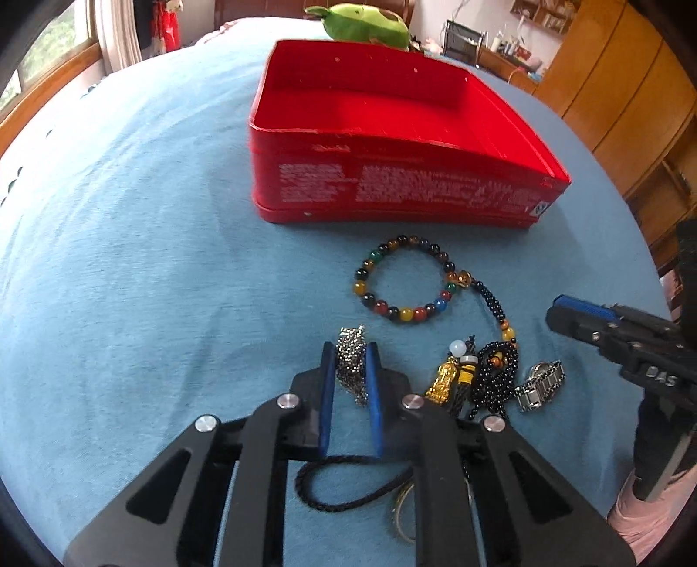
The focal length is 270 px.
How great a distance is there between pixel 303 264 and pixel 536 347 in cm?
14.1

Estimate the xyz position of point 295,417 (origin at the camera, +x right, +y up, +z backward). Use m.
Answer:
(-0.016, -0.038, -0.070)

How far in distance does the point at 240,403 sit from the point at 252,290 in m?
0.049

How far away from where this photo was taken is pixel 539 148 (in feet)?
0.620

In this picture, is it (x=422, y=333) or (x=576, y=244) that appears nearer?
(x=422, y=333)

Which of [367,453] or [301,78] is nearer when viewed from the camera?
[367,453]

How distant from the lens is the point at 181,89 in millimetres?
192

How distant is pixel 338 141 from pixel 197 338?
0.332 ft

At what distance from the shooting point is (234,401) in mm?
92

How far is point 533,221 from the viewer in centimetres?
16.7

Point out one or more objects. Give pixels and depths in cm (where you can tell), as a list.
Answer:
- silver chain [352,364]
- blue cloth [131,262]: 10.6 cm
- black bead strand [497,371]
- gold charm [444,380]: 11.0 cm
- coloured bead bracelet [407,279]

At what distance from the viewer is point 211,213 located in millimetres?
127

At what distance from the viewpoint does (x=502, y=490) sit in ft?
0.131

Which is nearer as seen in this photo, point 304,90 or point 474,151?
point 474,151

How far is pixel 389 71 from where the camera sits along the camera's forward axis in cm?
23.4

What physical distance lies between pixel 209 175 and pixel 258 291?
0.087 meters

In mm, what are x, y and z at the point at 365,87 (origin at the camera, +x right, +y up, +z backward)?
(17, 217, -232)

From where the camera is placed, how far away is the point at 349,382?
103mm
